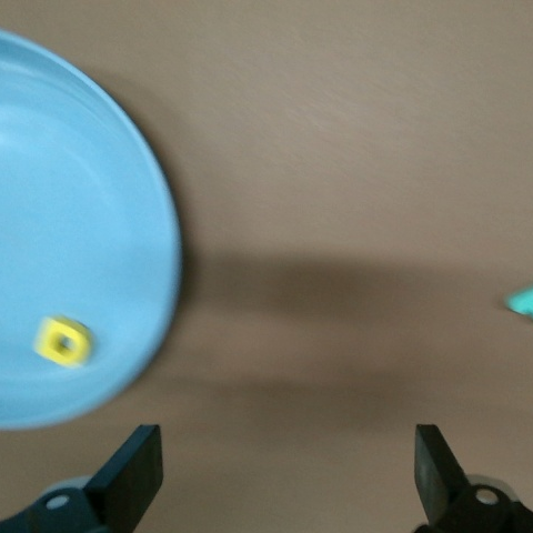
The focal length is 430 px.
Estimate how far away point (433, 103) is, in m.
0.221
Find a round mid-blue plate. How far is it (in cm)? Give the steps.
Position in the image: (67, 221)
Edges: (69, 63), (69, 418)
Apparent size = 418 - 63 = 355 px
Real size ≈ 17.7 cm
Depth = focal length · real size / apparent size = 430 · 17.7 / 355 = 21.4 cm
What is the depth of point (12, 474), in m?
0.260
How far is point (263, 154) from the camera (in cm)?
22.6
